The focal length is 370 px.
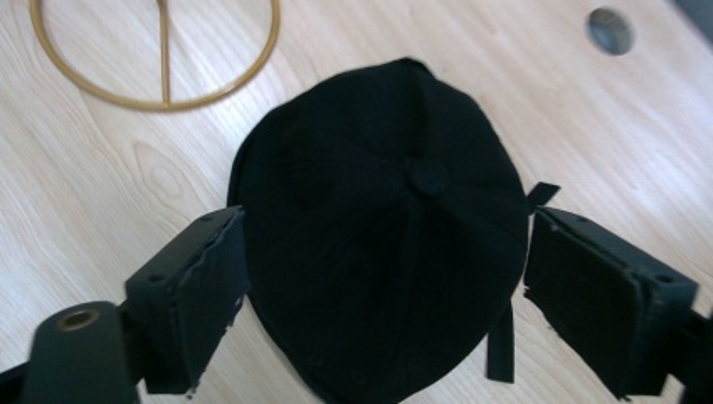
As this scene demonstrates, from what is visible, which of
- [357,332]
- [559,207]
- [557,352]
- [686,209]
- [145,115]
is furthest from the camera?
[686,209]

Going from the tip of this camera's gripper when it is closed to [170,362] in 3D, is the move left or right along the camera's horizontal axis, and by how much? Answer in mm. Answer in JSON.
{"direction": "left", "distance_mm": 42}

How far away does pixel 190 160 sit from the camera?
239 millimetres

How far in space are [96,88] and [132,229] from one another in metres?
0.095

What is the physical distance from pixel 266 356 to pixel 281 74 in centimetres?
19.0

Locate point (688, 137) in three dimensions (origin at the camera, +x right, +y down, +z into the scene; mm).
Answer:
(300, -58, 327)

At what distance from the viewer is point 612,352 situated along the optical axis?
69 mm

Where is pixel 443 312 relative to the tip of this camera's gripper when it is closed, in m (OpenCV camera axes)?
(0.043, 0.060, 0.107)

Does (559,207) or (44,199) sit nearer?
(44,199)

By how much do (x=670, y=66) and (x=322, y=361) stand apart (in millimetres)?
406

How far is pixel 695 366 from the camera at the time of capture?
6.1cm

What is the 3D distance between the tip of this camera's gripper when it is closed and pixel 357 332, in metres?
0.126

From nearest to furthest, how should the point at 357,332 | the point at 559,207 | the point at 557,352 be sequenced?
1. the point at 357,332
2. the point at 557,352
3. the point at 559,207

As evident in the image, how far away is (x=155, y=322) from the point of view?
63 millimetres

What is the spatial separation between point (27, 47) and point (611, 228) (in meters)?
0.437

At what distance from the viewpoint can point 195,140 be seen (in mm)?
243

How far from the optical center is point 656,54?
1.120 feet

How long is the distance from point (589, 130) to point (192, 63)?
1.043ft

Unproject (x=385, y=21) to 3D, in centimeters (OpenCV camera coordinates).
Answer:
(2.4, -14.4, 29.1)

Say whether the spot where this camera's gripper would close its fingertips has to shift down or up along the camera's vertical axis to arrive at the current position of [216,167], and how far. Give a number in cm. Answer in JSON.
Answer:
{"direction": "up", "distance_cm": 2.9}

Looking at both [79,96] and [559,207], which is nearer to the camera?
[79,96]

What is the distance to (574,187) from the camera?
0.959 feet

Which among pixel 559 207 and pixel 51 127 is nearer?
pixel 51 127

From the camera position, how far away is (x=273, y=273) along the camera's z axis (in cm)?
21.8

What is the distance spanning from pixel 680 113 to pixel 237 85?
0.386m

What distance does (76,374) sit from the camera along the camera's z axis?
50 mm

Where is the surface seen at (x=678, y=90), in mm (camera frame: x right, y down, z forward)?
(300, -103, 337)
